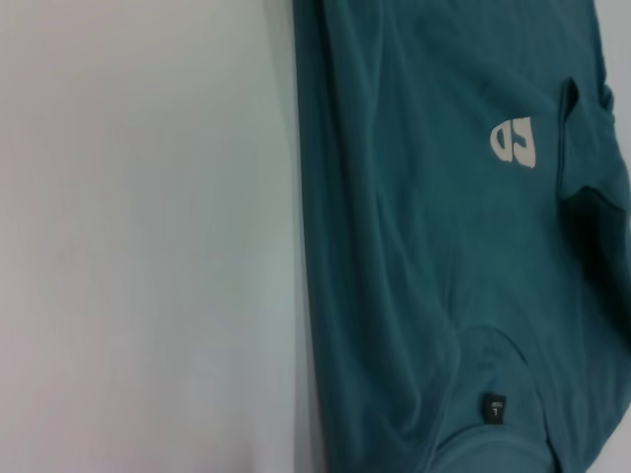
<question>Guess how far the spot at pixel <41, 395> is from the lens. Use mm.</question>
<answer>143 millimeters</answer>
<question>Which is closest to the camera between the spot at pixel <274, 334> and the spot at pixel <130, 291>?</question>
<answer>The spot at pixel <130, 291></answer>
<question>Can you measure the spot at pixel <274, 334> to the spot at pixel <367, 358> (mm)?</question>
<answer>47 millimeters</answer>
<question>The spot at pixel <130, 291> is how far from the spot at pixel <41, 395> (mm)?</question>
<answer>35 millimeters</answer>
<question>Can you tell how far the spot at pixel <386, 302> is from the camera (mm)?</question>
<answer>239 millimeters</answer>
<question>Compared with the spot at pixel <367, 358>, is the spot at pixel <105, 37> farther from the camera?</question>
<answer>No</answer>
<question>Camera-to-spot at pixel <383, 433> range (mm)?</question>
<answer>230 millimeters</answer>
